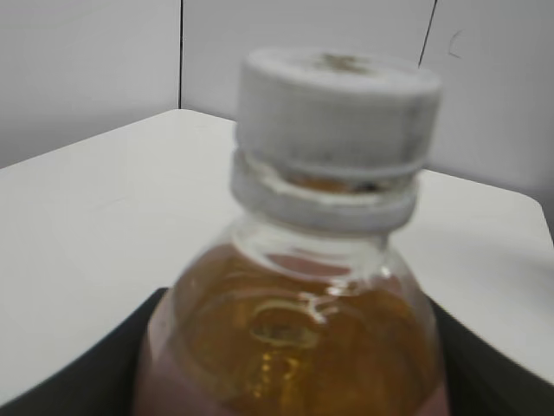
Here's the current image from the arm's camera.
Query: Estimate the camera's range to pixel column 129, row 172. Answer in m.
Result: 0.485
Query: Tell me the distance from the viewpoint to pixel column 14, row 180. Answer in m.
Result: 0.431
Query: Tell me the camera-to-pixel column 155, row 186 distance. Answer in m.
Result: 0.463
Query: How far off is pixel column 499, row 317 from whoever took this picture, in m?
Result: 0.338
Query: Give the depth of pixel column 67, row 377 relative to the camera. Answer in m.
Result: 0.077
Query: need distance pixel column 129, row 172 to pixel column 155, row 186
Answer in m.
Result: 0.044
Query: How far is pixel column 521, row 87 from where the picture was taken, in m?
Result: 0.552
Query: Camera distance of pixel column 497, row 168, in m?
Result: 0.602
